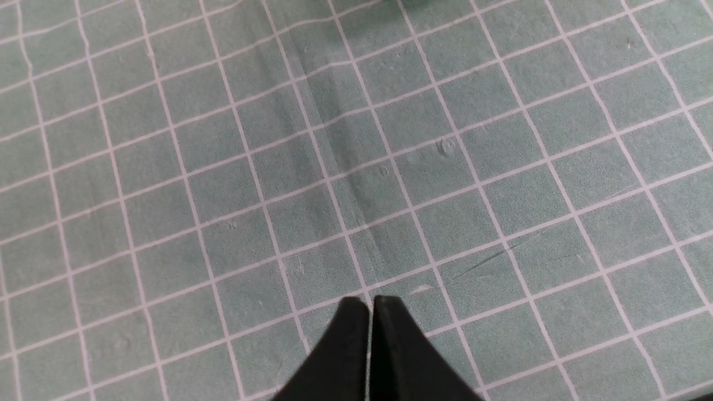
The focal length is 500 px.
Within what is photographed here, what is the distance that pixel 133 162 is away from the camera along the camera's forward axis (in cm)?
36.2

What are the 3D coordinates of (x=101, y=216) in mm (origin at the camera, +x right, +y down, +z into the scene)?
(-180, 7, 354)

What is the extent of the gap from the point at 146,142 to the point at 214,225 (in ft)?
0.274

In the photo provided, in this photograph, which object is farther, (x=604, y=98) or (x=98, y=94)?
(x=98, y=94)

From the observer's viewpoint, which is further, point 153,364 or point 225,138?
point 225,138

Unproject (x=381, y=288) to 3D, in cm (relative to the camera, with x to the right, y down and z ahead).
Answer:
(1.5, 5.2, 32.3)

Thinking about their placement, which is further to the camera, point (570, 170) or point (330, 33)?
point (330, 33)

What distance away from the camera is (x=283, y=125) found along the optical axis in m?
0.357

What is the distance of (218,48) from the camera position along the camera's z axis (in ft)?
1.239

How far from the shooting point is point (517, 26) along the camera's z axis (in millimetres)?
357

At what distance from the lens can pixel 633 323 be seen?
30.3 cm

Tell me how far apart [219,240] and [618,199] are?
0.858ft

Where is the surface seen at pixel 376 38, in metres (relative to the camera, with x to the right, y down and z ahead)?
(0.013, -0.123, 0.366)

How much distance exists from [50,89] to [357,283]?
0.908ft

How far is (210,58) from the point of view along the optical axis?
37.6 cm

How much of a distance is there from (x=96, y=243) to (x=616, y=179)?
0.350 m

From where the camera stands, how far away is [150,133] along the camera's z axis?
1.202ft

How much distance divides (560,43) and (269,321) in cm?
27.3

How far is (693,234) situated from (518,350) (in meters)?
0.130

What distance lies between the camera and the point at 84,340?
1.092 feet

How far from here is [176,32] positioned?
1.260 feet
